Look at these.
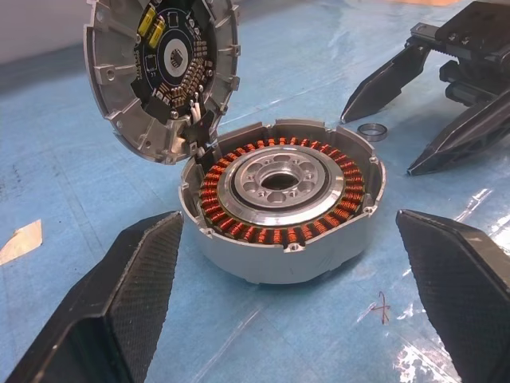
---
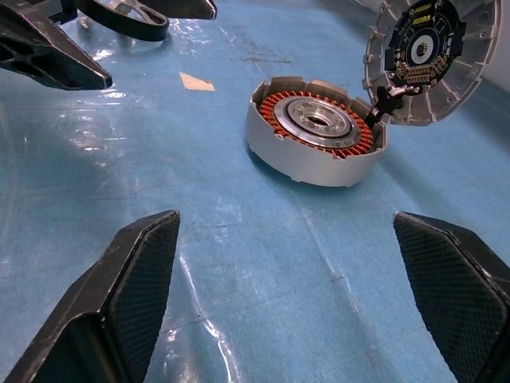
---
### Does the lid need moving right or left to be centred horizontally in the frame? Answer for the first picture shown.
Right.

